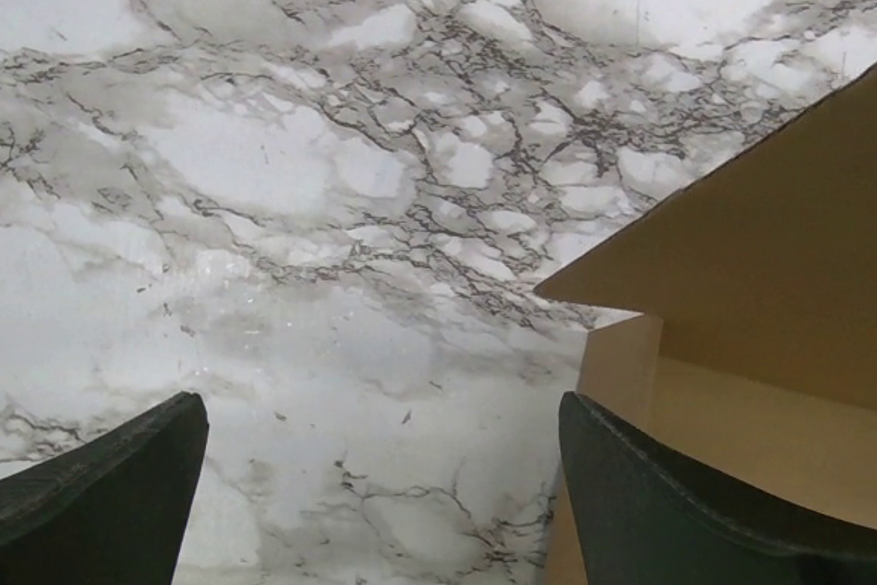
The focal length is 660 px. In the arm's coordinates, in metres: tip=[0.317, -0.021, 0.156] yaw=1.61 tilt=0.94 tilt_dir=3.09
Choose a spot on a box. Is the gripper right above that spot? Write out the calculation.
Box: at (827, 361)
Where the gripper would land: (352, 385)
Error right in the image: about 0.172 m
Error up in the image: about 0.010 m
Image right, in the arm's axes = (cos(yaw), sin(yaw)) = (cos(1.61), sin(1.61)) = (-0.039, 0.999)
Image up, in the arm's axes = (-sin(yaw), cos(yaw)) = (-0.999, -0.039)
Move = error right * image right + error up * image up = 0.172 * (-0.039, 0.999) + 0.010 * (-0.999, -0.039) = (-0.017, 0.171) m
Target = tip + move = (0.317, -0.021) + (-0.017, 0.171) = (0.300, 0.150) m
Distance to move = sqrt((-0.017)^2 + 0.171^2) = 0.172 m
Lined up (within 0.02 m)? 0.172 >= 0.02, so no
